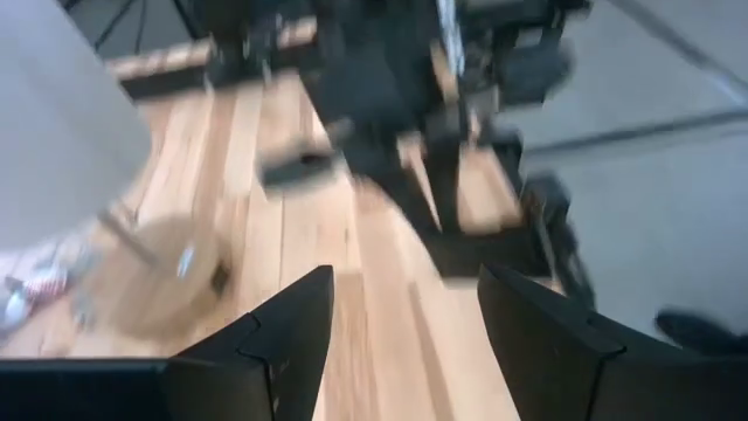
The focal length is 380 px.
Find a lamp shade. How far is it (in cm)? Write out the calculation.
Position in the image: (74, 129)
Opposite edges: (75, 27), (75, 226)
Span in the image = 226 - 27 = 199 px
True span ~ 13.3 cm
Distance = focal length * true span / span in the image = 380 * 13.3 / 199 = 25.4 cm
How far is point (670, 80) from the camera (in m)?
1.91
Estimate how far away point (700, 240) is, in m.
1.31
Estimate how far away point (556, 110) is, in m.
1.86
